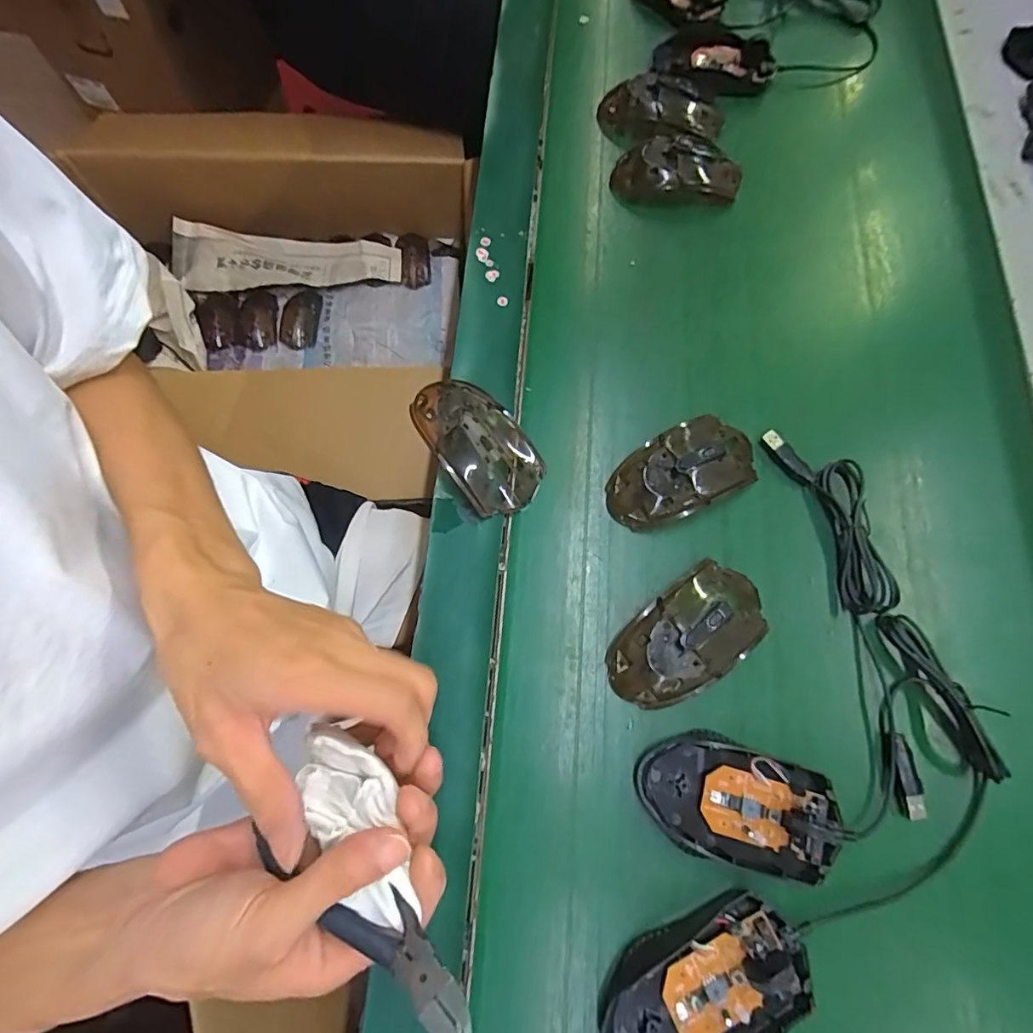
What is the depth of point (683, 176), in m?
0.41
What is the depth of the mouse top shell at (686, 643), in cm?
31.5
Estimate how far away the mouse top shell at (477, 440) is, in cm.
35.0
